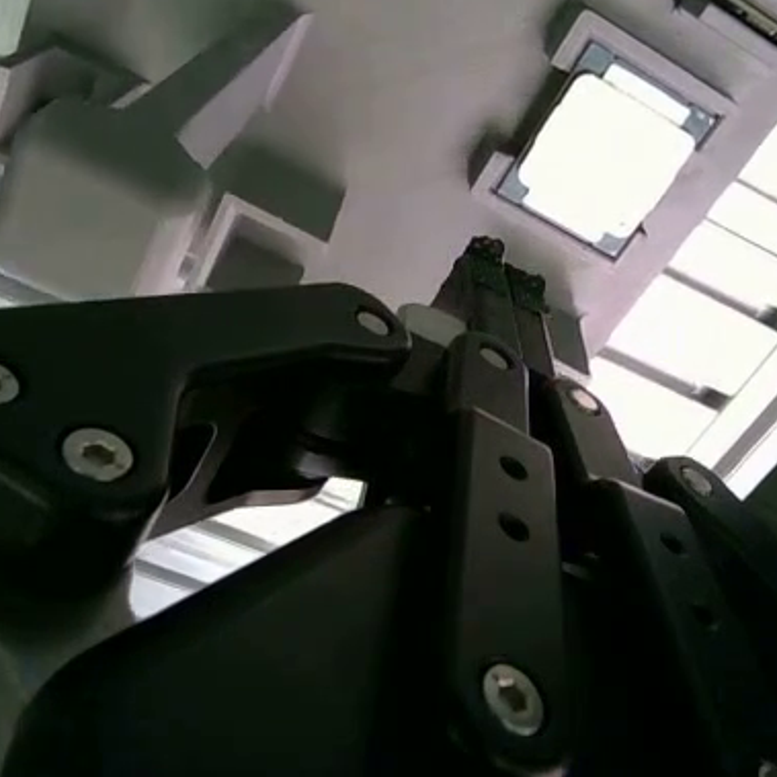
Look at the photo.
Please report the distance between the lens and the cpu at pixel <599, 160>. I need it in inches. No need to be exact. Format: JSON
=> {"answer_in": 10}
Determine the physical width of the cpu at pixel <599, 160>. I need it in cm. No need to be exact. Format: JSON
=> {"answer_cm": 4}
